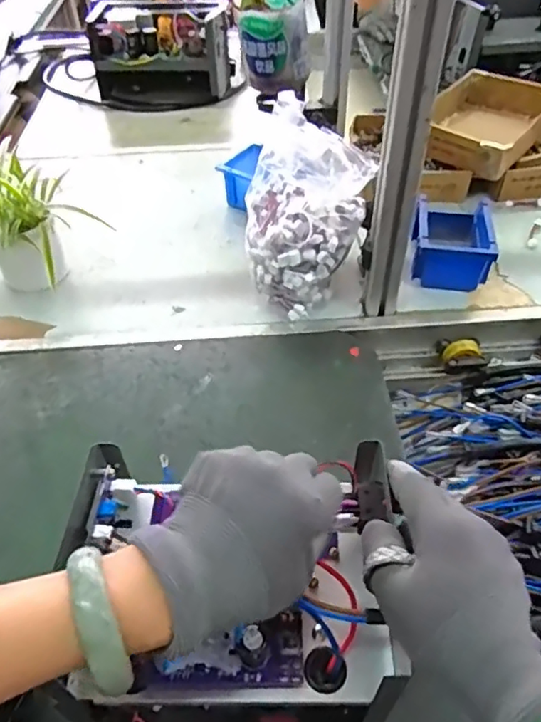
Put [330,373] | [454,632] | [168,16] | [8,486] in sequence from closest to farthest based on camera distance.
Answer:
[454,632], [8,486], [330,373], [168,16]

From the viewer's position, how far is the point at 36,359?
0.738 meters

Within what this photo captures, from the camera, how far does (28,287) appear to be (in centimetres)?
81.6

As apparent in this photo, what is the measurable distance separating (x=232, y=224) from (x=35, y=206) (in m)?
0.294

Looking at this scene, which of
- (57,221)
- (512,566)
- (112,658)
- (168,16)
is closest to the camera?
(112,658)

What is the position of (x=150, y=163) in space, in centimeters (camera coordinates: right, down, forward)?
(-22.6, -37.2, 107.7)

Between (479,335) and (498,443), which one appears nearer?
(498,443)

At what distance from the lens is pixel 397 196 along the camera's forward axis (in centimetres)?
64.0

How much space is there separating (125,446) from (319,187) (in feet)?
1.286

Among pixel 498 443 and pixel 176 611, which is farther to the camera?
pixel 498 443

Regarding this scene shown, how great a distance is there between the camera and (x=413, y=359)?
2.574 feet

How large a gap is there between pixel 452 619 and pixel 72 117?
4.034 feet

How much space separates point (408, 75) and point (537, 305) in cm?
38.6

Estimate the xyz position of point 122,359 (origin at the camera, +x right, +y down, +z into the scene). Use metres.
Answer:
(-0.188, -0.001, 0.725)

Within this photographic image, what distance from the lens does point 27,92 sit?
1.391 meters

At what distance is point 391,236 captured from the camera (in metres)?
0.681

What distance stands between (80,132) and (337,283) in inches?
27.80

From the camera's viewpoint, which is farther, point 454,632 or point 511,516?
point 511,516

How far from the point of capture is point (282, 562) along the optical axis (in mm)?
304

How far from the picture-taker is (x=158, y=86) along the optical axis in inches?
50.10

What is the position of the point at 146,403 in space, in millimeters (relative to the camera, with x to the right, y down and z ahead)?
(-146, 50, 676)

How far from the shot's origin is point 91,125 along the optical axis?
1197 millimetres

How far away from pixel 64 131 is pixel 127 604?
113.4 cm
